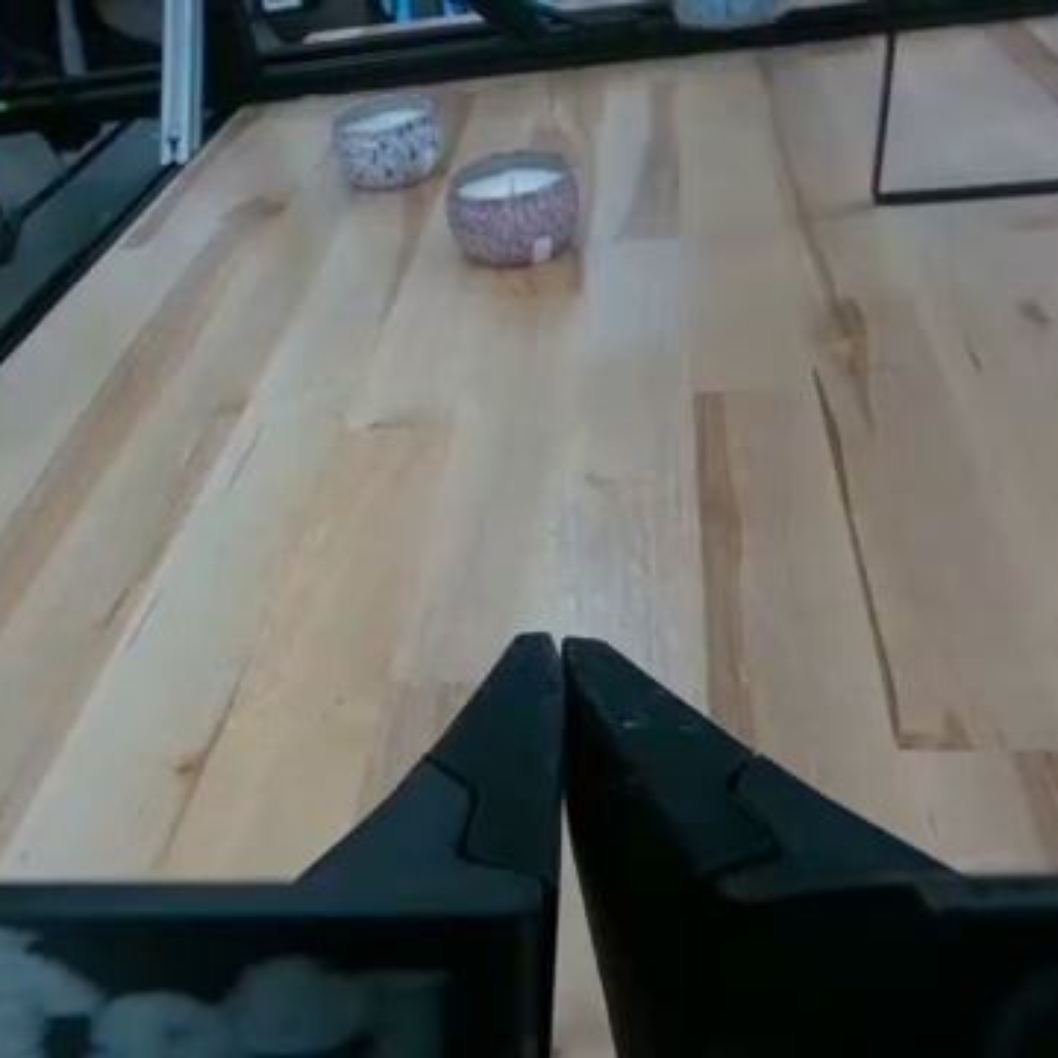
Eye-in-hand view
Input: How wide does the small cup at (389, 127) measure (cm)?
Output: 5.6 cm
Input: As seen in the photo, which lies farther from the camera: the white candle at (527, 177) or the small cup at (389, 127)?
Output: the small cup
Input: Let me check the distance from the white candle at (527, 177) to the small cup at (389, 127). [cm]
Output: 12.5 cm
